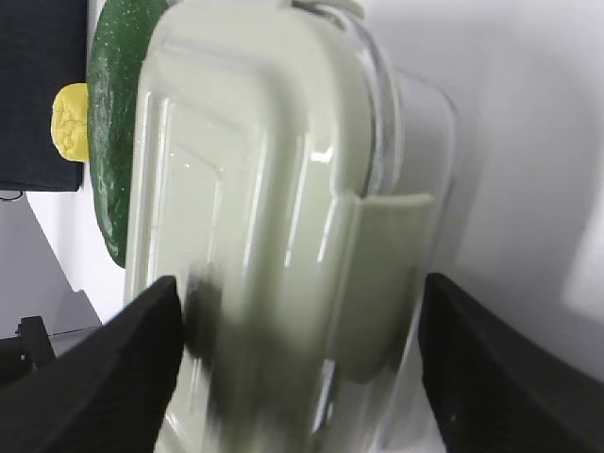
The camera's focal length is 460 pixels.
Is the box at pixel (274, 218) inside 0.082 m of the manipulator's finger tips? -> Yes
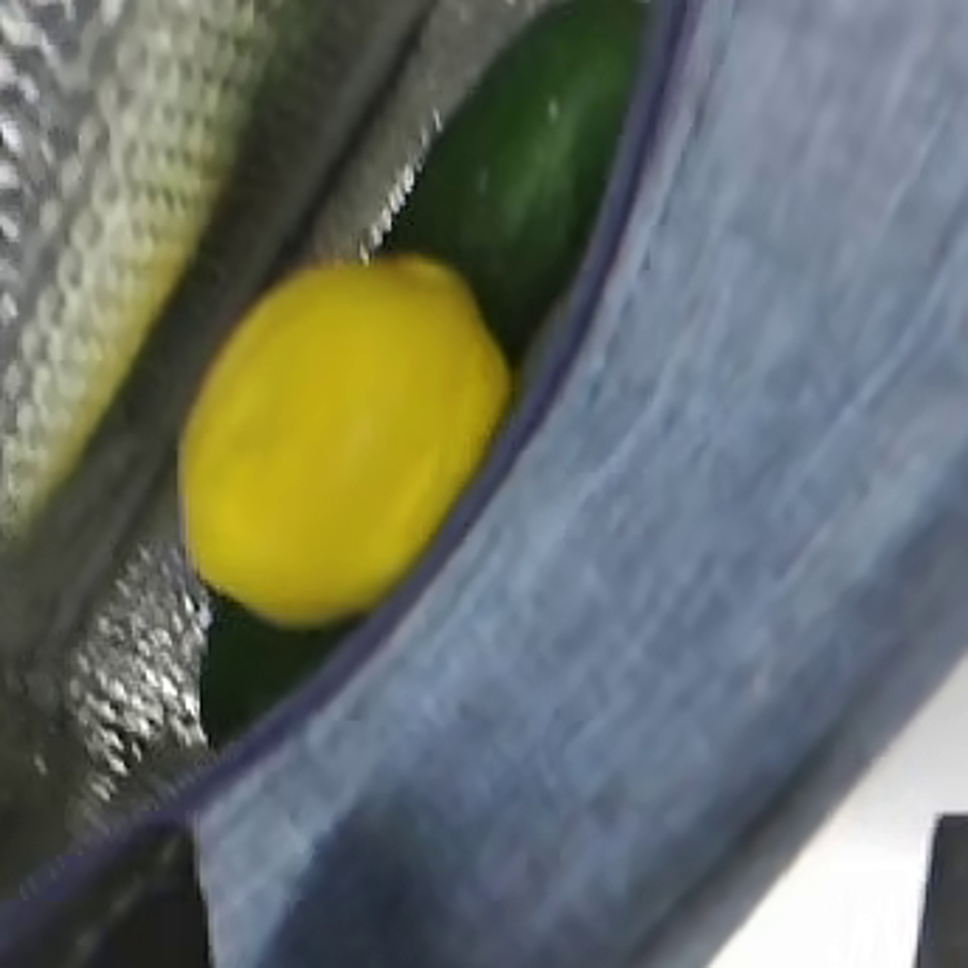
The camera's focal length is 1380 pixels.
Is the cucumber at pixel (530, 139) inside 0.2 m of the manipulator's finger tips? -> Yes
